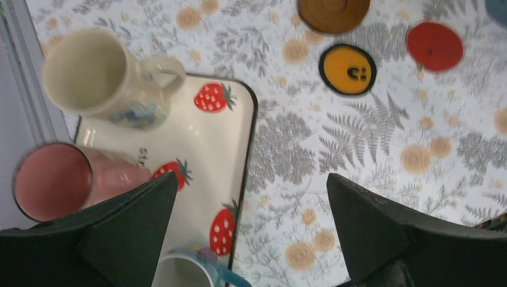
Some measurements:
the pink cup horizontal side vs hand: left
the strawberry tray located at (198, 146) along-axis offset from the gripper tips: 16.5 cm
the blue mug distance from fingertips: 26.6 cm
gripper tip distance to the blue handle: 21.8 cm
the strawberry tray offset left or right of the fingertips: left by 8.3 cm
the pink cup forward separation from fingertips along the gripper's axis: 9.4 cm
